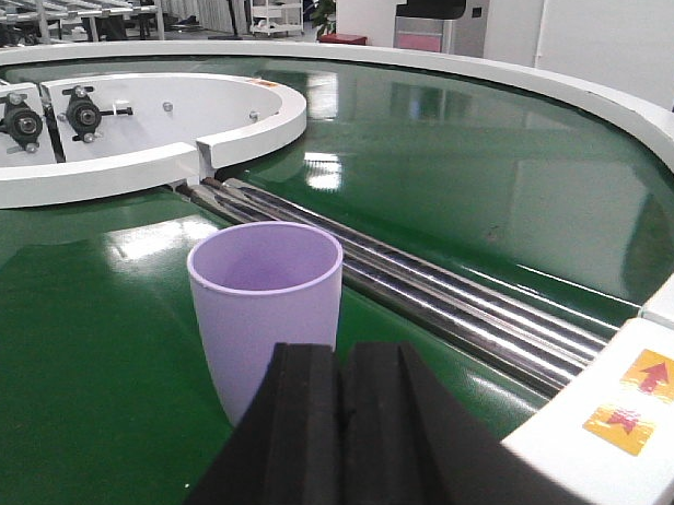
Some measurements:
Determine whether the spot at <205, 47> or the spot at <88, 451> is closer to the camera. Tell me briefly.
The nearer one is the spot at <88, 451>.
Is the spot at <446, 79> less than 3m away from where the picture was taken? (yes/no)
Yes
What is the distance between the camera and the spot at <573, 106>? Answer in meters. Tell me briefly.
The depth is 0.980m.
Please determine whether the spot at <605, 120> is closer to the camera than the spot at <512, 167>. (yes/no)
No
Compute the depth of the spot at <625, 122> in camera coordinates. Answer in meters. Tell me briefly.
I'd say 0.813m.
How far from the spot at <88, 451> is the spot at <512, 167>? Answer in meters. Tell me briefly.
0.574m or so.
